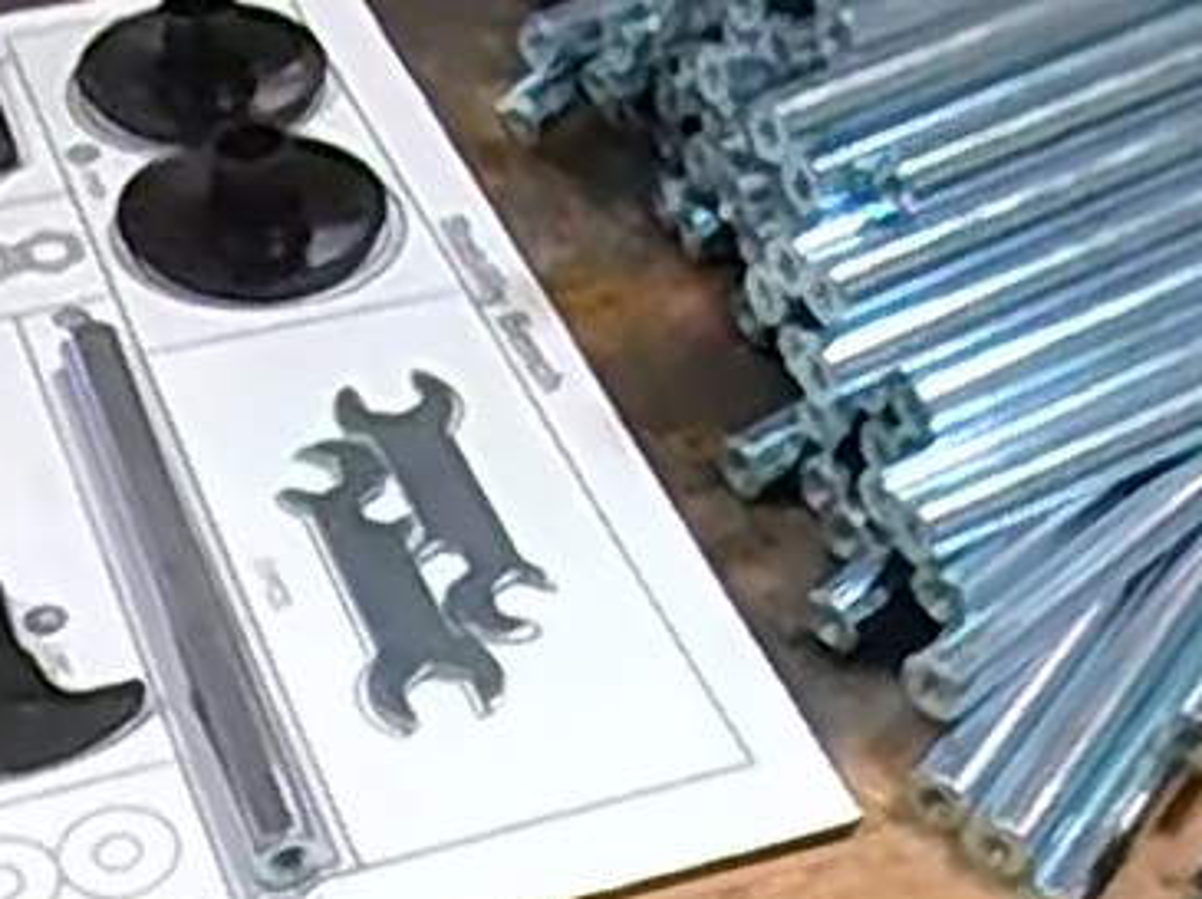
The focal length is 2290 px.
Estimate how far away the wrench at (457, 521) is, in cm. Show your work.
Edges: (348, 387), (496, 641)
Actual size across the view ~ 7.0 cm
Size in the image = sqrt((496 - 348)**2 + (641 - 387)**2) = 294 px
Depth = focal length * actual size / size in the image = 2290 * 7.0 / 294 = 54.5 cm
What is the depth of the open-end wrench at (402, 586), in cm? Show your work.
Edges: (316, 441), (478, 711)
Actual size across the view ~ 7.2 cm
Size in the image = sqrt((478 - 316)**2 + (711 - 441)**2) = 315 px
Depth = focal length * actual size / size in the image = 2290 * 7.2 / 315 = 52.3 cm
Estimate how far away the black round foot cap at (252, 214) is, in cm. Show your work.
Edges: (114, 215), (388, 215)
Actual size across the view ~ 7.3 cm
Size in the image = 388 - 114 = 274 px
Depth = focal length * actual size / size in the image = 2290 * 7.3 / 274 = 61.0 cm
